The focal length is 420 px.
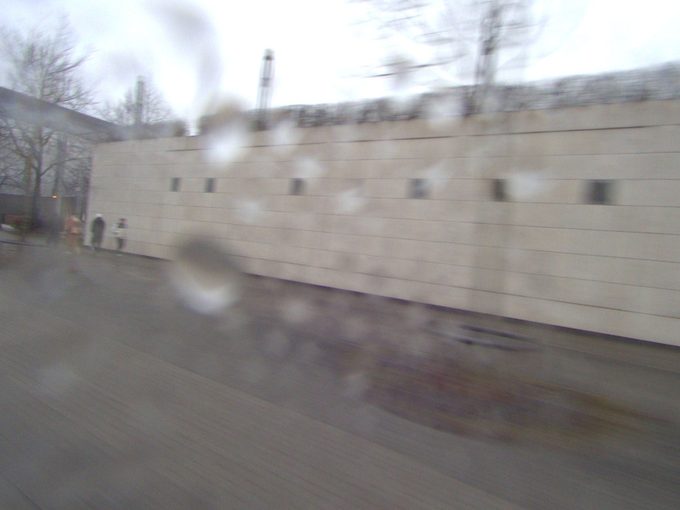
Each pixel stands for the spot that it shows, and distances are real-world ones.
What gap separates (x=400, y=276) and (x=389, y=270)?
47 cm

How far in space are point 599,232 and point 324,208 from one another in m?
8.36

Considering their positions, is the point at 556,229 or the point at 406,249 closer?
the point at 556,229

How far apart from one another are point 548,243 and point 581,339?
2.53 meters

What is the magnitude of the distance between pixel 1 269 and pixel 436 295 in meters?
11.5

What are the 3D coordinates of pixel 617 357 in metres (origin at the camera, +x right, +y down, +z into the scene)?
(5.22, 1.85, 7.63)

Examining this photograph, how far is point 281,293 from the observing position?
12.1 m

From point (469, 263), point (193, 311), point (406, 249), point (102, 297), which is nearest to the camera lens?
point (193, 311)

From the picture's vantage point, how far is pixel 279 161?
16005 millimetres

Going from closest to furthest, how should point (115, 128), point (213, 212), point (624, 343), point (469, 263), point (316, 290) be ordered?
point (624, 343) < point (469, 263) < point (316, 290) < point (213, 212) < point (115, 128)

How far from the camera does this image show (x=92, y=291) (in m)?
9.16

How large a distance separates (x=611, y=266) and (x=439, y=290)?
438 centimetres

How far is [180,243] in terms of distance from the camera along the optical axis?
19009 millimetres

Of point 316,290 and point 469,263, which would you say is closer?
point 469,263

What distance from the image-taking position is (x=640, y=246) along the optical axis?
31.2ft

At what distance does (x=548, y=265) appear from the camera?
10.6 m

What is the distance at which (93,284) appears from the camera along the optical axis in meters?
10.1

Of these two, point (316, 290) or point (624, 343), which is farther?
point (316, 290)

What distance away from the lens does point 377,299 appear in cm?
1320

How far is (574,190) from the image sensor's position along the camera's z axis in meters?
10.4

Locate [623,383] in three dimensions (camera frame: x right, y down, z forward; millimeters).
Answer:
(4001, 1750, 5716)

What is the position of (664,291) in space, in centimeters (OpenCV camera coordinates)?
(739, 80, 923)

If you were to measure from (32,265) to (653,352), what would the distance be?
1596 centimetres
